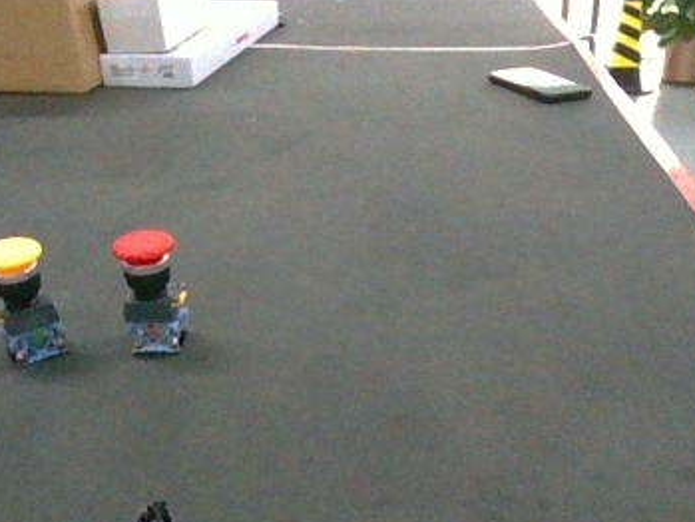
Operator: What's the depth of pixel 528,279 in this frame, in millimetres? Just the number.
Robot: 644
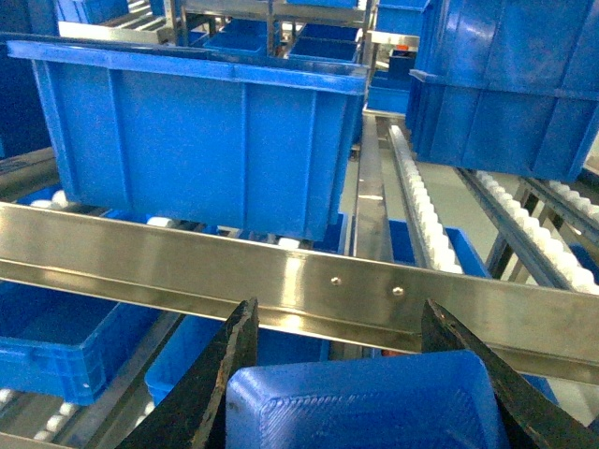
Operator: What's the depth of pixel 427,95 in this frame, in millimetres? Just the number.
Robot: 739
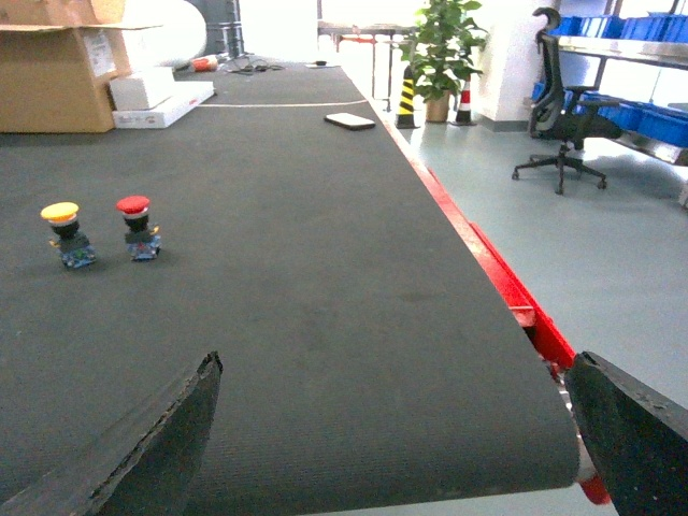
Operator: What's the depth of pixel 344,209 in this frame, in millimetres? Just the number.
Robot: 731
